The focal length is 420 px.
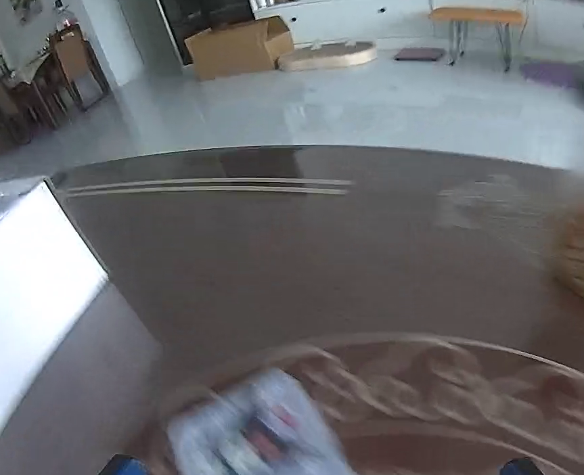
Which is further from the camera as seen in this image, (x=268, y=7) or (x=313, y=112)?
(x=268, y=7)

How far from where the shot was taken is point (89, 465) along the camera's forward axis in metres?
0.181

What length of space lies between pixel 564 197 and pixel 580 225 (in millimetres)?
106

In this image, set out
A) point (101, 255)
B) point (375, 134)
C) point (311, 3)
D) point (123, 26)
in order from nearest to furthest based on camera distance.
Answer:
point (101, 255) → point (375, 134) → point (311, 3) → point (123, 26)

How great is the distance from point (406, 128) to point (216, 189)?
1356 mm

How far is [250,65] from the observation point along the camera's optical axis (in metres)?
2.540

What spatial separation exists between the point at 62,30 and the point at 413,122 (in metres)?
3.450

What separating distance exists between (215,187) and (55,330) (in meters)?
0.182

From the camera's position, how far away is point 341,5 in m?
2.309

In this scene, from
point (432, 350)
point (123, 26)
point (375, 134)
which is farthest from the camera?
point (123, 26)

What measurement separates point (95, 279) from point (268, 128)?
1651mm

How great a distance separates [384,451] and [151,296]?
18.9 cm

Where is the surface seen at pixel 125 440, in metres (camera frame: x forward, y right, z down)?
(0.189, -0.090, 0.102)

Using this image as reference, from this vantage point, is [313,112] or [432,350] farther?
[313,112]

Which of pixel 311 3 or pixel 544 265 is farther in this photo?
pixel 311 3

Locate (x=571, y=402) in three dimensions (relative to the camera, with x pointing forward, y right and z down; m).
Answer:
(0.147, 0.126, 0.067)

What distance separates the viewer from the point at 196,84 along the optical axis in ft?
9.334

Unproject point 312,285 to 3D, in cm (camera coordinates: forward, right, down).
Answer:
(24.4, 1.2, 2.8)

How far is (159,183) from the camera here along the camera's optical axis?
1.367 feet

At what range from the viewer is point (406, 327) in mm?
204

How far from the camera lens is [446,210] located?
270 millimetres

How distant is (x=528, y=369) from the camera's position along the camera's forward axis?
0.166 m

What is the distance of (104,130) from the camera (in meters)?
2.747
